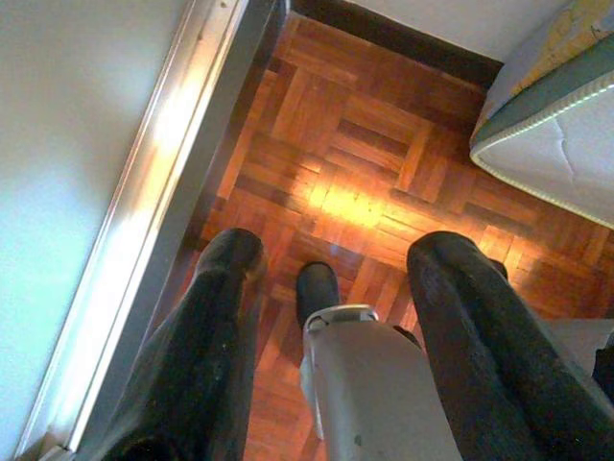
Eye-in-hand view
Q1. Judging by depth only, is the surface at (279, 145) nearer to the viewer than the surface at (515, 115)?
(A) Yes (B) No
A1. (B) No

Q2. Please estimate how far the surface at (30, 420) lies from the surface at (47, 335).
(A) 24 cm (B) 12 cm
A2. (B) 12 cm

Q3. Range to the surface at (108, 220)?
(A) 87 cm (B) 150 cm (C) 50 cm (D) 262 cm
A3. (C) 50 cm

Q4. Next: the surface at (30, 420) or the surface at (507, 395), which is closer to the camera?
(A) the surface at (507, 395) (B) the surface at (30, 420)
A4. (A) the surface at (507, 395)

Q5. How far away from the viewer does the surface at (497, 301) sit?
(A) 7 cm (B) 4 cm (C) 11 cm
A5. (A) 7 cm

